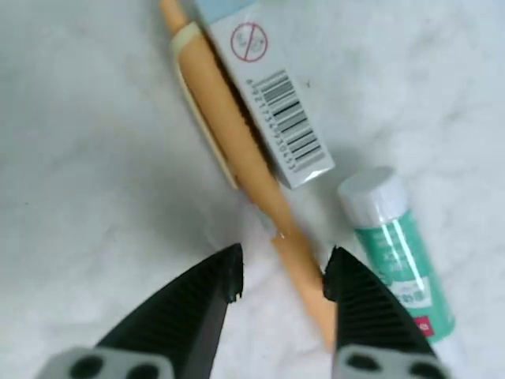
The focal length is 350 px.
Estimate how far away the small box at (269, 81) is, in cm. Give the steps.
Physical size ≈ 1.8 cm
Edge pixels: (241, 96), (289, 72)
Size in pixels = √((289 − 241)² + (96 − 72)²) = 54 px
Distance = focal length × physical size / size in pixels = 350 × 1.8 / 54 = 11.7 cm
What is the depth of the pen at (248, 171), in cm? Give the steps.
Physical size ≈ 1.3 cm
Edge pixels: (235, 178), (266, 163)
Size in pixels = √((266 − 235)² + (178 − 163)²) = 34 px
Distance = focal length × physical size / size in pixels = 350 × 1.3 / 34 = 13.4 cm
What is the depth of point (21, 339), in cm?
14.1
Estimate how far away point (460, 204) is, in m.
0.16
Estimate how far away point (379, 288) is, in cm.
10.7
